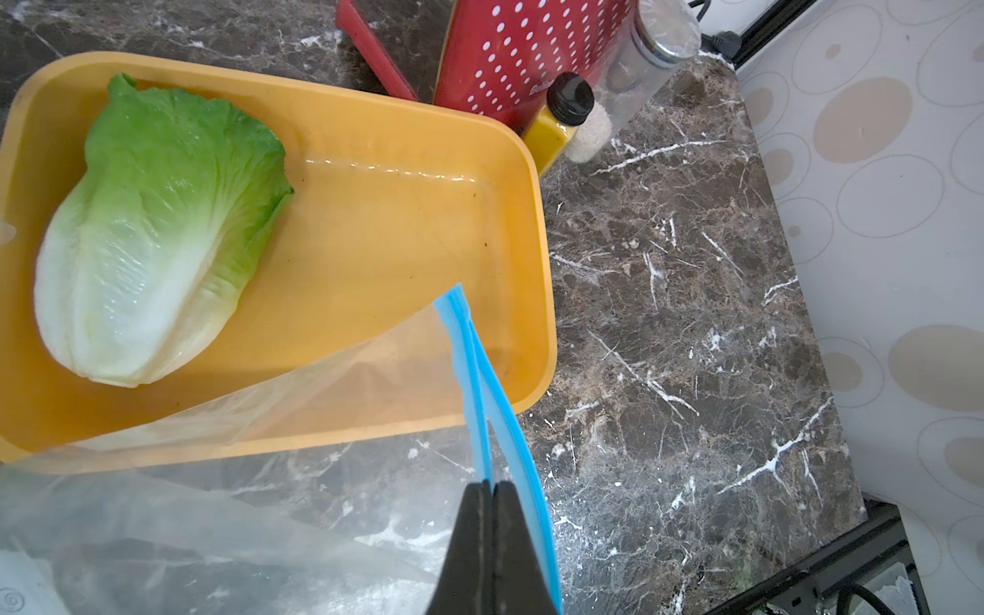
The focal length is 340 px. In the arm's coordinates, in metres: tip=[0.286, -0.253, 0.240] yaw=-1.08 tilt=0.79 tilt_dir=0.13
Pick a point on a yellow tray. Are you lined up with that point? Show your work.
Yellow tray: pixel (540, 299)
Spot straight below the gripper: (401, 435)
Error right in the image ≈ 0.105 m
Error up in the image ≈ 0.108 m
Image right, in the arm's axes = (cos(yaw), sin(yaw)) = (cos(-1.08), sin(-1.08)) = (0.471, -0.882)
Image up, in the arm's axes = (-sin(yaw), cos(yaw)) = (0.882, 0.471)
Move = error right × image right + error up × image up = 0.105 × (0.471, -0.882) + 0.108 × (0.882, 0.471) = (0.145, -0.042) m
Goal = tip + move = (0.286, -0.253) + (0.145, -0.042) = (0.431, -0.295) m
Distance to move = √(0.145² + (-0.042)²) = 0.151 m
Lined up (within 0.02 m)? 0.151 ≥ 0.02, so no
